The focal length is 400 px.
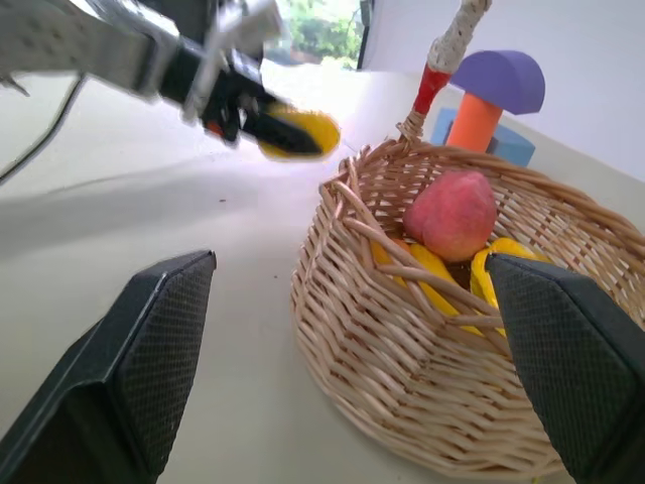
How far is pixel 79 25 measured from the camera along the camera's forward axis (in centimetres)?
23.0

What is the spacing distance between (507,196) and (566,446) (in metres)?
0.259

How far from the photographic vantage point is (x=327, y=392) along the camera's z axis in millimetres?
207

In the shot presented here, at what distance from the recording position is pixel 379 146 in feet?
0.831

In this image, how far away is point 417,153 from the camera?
27.7cm

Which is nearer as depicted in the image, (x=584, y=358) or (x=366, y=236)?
(x=584, y=358)

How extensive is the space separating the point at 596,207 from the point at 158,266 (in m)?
0.289

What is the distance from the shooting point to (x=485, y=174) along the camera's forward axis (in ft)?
0.974

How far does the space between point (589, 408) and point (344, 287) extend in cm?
12.1

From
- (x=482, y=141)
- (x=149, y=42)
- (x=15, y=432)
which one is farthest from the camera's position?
(x=482, y=141)

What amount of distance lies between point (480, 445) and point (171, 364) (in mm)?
150

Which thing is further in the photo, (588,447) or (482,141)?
(482,141)

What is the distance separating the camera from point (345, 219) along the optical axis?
0.179m

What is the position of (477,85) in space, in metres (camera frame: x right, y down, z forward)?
(0.175, -0.172, 0.437)

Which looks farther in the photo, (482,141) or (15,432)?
(482,141)

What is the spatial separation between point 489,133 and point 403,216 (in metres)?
0.249

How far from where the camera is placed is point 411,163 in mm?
279

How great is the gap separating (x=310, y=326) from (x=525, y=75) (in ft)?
1.206

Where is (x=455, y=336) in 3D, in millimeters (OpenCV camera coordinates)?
(51, 35, 148)

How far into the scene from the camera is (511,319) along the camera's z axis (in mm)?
91

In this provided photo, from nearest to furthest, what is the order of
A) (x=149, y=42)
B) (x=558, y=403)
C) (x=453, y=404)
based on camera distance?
(x=558, y=403) < (x=453, y=404) < (x=149, y=42)

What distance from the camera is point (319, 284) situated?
0.203m

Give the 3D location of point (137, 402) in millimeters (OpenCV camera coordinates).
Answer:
(-28, 25, 61)
